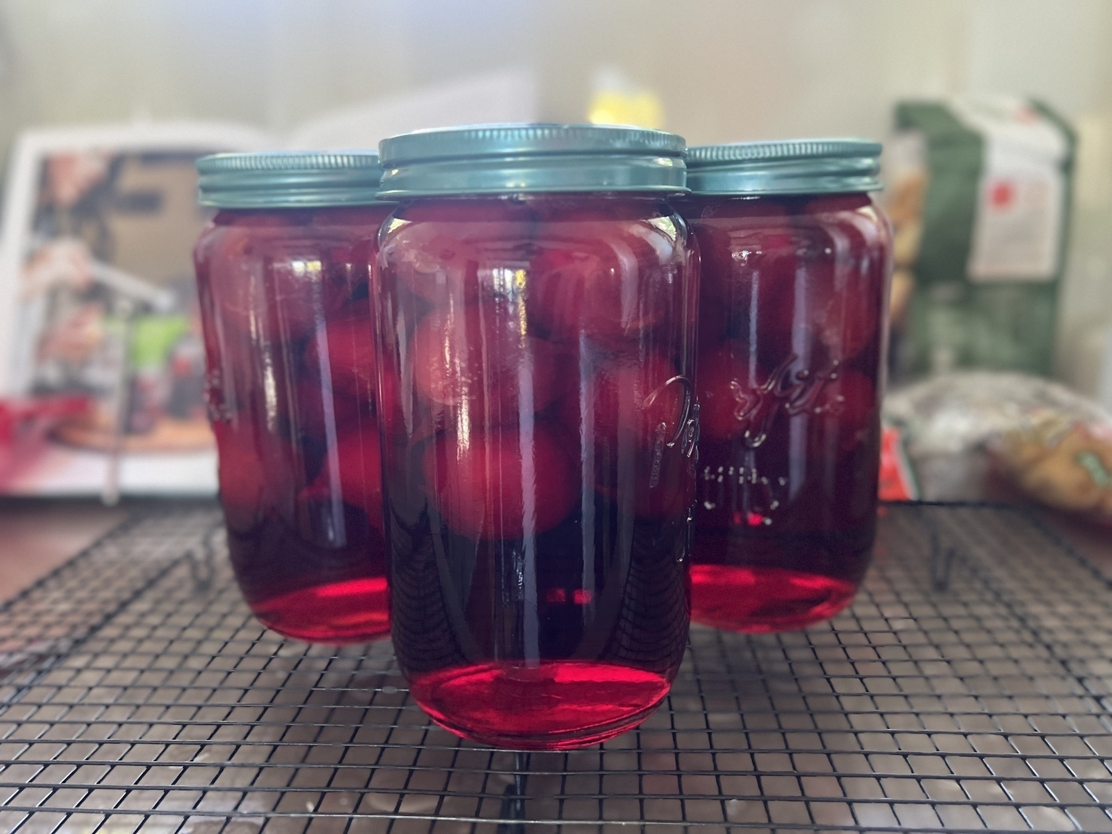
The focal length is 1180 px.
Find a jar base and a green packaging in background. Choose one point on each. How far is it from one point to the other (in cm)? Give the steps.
Jar base: at (539, 700), depth ≈ 36.0 cm
Green packaging in background: at (978, 235), depth ≈ 71.7 cm
Difference in the image plane ≈ 32.6 cm
Depth difference = 71.7 − 36.0 = 35.7 cm
Distance = √(difference in the image plane² + depth difference²) = √(32.6² + 35.7²) = 48.3 cm
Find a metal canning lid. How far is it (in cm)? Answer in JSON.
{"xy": [532, 160], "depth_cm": 33.0}
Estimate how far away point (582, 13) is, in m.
0.72
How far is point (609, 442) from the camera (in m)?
0.35
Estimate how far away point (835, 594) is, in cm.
44.1
